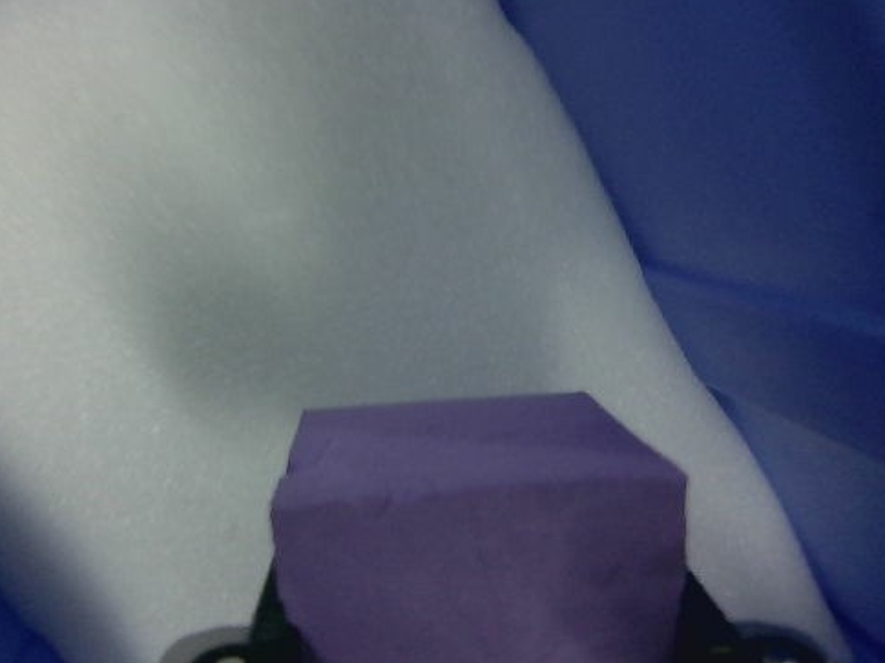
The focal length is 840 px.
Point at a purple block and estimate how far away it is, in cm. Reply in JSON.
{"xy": [482, 552], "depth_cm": 11.8}
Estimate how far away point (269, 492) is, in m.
0.20
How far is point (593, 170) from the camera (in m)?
0.20
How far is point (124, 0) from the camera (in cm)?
18.7
